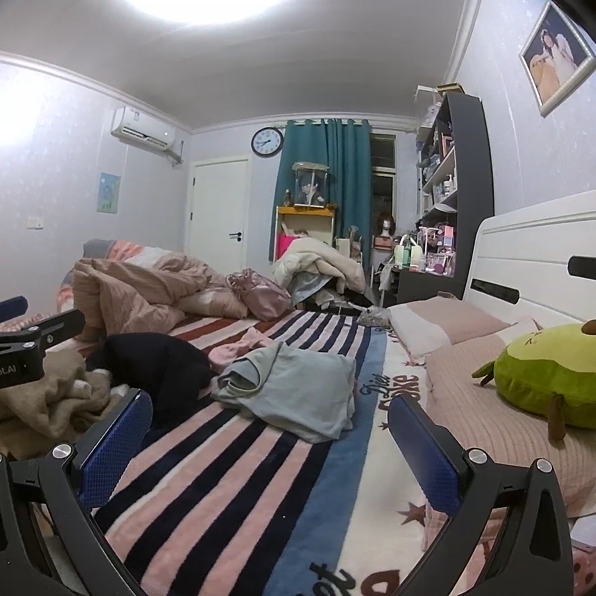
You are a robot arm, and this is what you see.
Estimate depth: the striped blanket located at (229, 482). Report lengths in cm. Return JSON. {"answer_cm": 35.6}
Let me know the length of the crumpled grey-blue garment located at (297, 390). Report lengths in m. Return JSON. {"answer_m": 0.285}
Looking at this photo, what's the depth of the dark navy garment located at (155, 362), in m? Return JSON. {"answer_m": 0.513}
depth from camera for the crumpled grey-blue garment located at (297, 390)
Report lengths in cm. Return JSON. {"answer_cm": 52.3}
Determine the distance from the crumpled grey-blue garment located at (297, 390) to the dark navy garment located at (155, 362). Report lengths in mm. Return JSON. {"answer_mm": 280}
